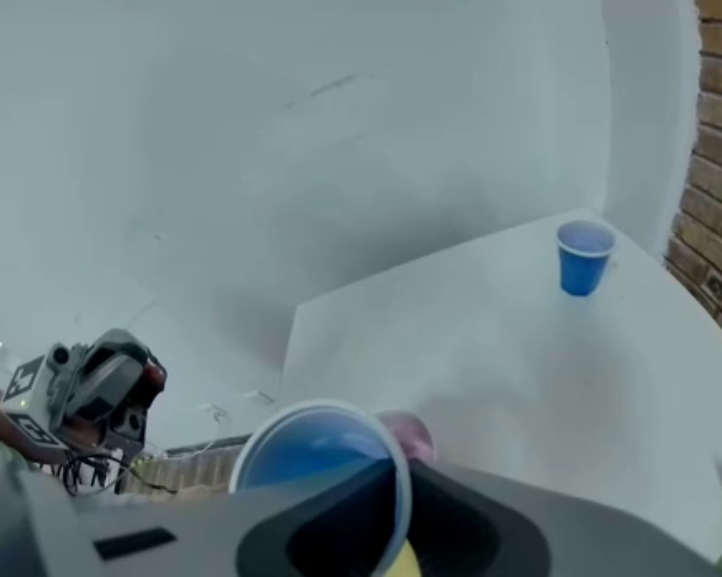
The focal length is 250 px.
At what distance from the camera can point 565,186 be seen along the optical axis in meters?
0.400

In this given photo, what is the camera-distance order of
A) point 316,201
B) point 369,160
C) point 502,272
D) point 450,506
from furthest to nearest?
point 316,201 > point 369,160 > point 502,272 > point 450,506

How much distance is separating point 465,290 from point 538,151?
0.342 meters

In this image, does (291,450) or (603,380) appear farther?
(603,380)

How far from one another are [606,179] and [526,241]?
0.178 metres

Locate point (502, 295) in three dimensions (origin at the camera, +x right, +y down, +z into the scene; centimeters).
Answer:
(18.7, 0.5, 30.3)

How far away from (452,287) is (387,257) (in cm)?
22.5

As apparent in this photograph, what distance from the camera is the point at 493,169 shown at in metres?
0.432

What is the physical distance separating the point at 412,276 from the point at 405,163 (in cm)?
21.0

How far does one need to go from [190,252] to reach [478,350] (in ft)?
2.044

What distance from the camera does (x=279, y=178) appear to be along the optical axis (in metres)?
0.463

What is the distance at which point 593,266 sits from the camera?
0.208 m

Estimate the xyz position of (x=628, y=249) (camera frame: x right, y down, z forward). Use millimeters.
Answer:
(389, -80, 254)

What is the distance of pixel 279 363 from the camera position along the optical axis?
773 millimetres

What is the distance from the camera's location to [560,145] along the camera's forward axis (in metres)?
0.368

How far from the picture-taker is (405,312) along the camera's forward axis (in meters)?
0.361

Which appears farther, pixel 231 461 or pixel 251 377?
pixel 231 461

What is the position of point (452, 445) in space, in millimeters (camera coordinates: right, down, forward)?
(85, 150, 199)

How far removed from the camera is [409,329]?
335 mm

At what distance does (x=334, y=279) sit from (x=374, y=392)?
348 mm

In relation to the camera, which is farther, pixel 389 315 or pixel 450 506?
pixel 389 315

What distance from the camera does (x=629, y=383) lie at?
0.487 ft

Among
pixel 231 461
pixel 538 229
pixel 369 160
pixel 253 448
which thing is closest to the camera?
pixel 253 448
